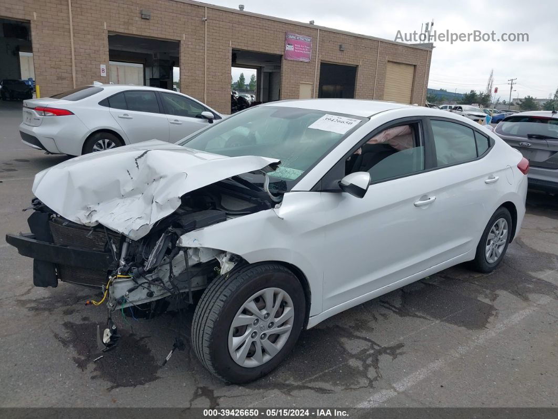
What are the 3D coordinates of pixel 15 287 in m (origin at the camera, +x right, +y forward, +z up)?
(-2.28, 3.86, -0.67)

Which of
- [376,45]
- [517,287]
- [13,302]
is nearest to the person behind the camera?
[13,302]

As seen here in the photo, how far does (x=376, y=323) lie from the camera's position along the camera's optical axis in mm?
3627

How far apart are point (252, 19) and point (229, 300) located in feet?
68.3

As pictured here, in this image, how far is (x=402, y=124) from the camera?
3.60 meters

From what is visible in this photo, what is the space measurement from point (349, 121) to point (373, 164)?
1.24 feet

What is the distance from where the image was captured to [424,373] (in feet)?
9.89

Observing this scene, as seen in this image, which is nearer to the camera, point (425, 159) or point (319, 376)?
point (319, 376)

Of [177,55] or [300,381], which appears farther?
[177,55]

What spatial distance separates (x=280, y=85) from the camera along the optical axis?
913 inches

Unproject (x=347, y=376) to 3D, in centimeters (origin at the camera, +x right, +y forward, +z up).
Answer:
(45, 294, -109)

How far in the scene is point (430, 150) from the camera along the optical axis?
3.78 metres

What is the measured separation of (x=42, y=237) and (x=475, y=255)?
382 cm

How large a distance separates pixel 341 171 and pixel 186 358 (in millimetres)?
1660

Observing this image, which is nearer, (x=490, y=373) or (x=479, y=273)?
(x=490, y=373)

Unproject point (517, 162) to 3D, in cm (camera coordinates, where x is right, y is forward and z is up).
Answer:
(248, 465, 49)

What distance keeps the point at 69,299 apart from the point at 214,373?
5.82 feet

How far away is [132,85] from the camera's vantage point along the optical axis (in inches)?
353

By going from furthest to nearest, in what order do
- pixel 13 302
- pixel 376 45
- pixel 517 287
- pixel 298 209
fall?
pixel 376 45 > pixel 517 287 > pixel 13 302 > pixel 298 209

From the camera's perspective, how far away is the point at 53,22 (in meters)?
16.1

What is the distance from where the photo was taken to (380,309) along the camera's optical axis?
389cm

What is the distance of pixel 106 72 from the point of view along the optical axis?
693 inches

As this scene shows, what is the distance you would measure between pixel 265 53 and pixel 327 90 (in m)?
11.7
